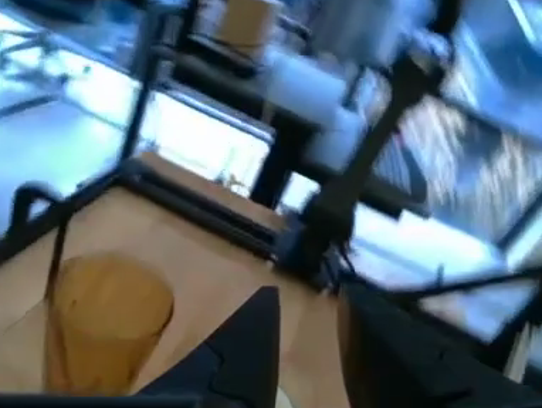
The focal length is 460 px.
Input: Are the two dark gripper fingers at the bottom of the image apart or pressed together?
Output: Apart
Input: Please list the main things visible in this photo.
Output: Amber cup-like object, gripper fingers, wooden surface, black frame, robot arm
Input: Need the left-right offset of the tumbler at pixel (105, 319) wrt the fingertips. Measure in millimetres. Count right as positive.
Output: -129
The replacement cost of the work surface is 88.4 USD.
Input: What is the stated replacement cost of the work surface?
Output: The stated replacement cost of the work surface is 88.4 USD.
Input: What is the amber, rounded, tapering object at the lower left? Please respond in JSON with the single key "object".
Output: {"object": "cup"}
Input: vertical offset, wrist-cam image, gripper line to the tumbler at pixel (105, 319)
Measure in millimetres. Positive means up.
Output: -136
Input: how far in front of the tool tip is the tumbler at pixel (105, 319), along the approach
Measure in millimetres.
Output: 215
